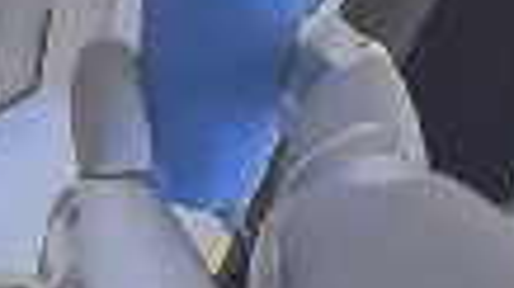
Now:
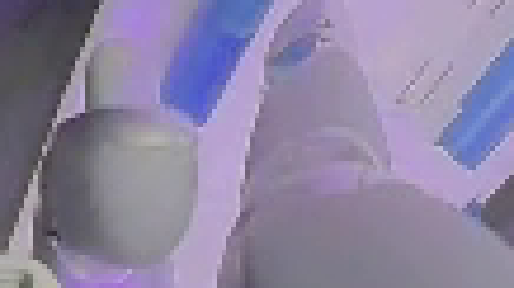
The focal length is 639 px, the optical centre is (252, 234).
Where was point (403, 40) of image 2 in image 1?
out of view
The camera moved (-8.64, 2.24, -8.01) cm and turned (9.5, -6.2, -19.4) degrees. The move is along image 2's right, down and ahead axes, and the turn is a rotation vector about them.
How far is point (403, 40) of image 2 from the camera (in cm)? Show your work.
Same point in image 1: out of view, so can't triangulate
Depth ~ 20.4 cm
